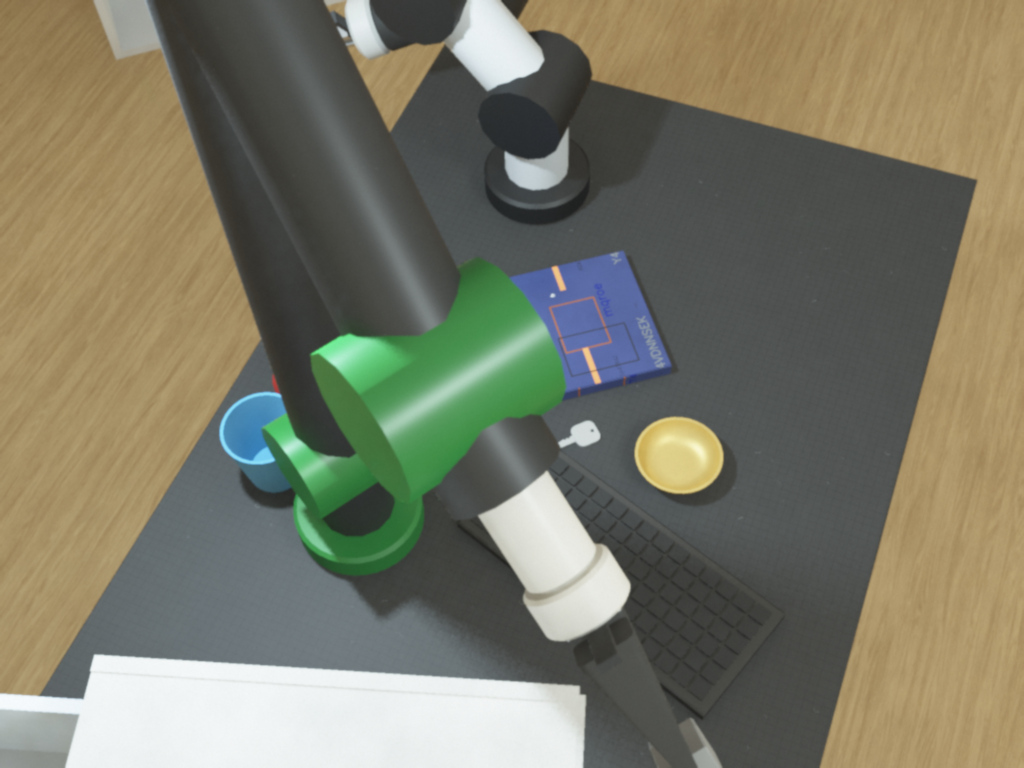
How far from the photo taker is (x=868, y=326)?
1363 millimetres

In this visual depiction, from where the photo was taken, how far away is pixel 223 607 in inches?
47.34

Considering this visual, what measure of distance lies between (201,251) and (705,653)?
1595 mm

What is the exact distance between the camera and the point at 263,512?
1258 mm

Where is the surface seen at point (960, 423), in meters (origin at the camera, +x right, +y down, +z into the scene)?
(0.785, 0.069, 2.176)

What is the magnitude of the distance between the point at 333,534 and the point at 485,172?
49.0 centimetres

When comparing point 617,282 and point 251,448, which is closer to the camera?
point 251,448

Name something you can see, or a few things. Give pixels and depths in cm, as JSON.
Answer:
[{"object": "bowl", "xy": [678, 455], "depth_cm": 127.6}]

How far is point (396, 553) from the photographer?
3.950 feet

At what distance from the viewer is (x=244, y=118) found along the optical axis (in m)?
0.635

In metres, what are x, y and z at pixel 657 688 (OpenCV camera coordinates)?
(0.082, 0.171, 0.698)

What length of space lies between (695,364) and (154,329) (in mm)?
1324

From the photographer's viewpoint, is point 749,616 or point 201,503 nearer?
point 749,616

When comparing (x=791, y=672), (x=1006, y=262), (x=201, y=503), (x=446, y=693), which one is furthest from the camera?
(x=1006, y=262)

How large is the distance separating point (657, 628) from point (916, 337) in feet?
1.494

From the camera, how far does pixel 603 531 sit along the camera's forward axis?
1220mm

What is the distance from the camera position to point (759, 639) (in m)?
1.155

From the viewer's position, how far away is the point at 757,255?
1.421 meters
